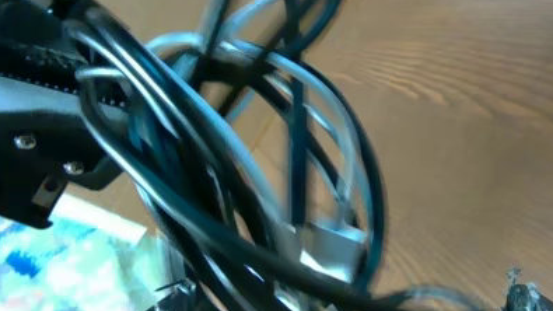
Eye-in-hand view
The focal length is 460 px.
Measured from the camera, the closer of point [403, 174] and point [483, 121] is point [483, 121].
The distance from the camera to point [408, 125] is 21.5 inches.
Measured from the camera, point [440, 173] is 17.8 inches away.
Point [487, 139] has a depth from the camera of 16.4 inches.
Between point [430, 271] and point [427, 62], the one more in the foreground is point [430, 271].
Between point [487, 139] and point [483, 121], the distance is 1.0 inches.
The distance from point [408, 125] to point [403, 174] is 2.9 inches.
